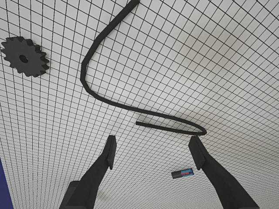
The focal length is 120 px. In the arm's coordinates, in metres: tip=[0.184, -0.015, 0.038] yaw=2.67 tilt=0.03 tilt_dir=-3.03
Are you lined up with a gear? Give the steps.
Gear: at (21, 61)
Spot straight below the gripper: (147, 105)
Offset right in the picture: about -0.145 m
Offset up in the picture: about 0.067 m
Picture right, in the arm's axes = (cos(yaw), sin(yaw)) = (cos(2.67), sin(2.67)) = (-0.891, 0.454)
Picture up, in the arm's axes = (-sin(yaw), cos(yaw)) = (-0.454, -0.891)
Move = offset right * picture right + offset up * picture up = -0.145 * (-0.891, 0.454) + 0.067 * (-0.454, -0.891) = (0.099, -0.126) m
New position = tip + move = (0.184, -0.015) + (0.099, -0.126) = (0.283, -0.141) m
Length of the move = sqrt(0.099^2 + (-0.126)^2) = 0.160 m
Lined up (within 0.02 m)? 0.160 >= 0.02, so no
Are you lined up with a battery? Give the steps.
Battery: at (182, 173)
Spot straight below the gripper: (147, 105)
Offset right in the picture: about 0.087 m
Offset up in the picture: about -0.186 m
Picture right, in the arm's axes = (cos(yaw), sin(yaw)) = (cos(2.67), sin(2.67)) = (-0.891, 0.454)
Picture up, in the arm's axes = (-sin(yaw), cos(yaw)) = (-0.454, -0.891)
Move = offset right * picture right + offset up * picture up = 0.087 * (-0.891, 0.454) + (-0.186) * (-0.454, -0.891) = (0.007, 0.205) m
New position = tip + move = (0.184, -0.015) + (0.007, 0.205) = (0.191, 0.190) m
Length of the move = sqrt(0.007^2 + 0.205^2) = 0.205 m
Lined up (within 0.02 m)? 0.205 >= 0.02, so no
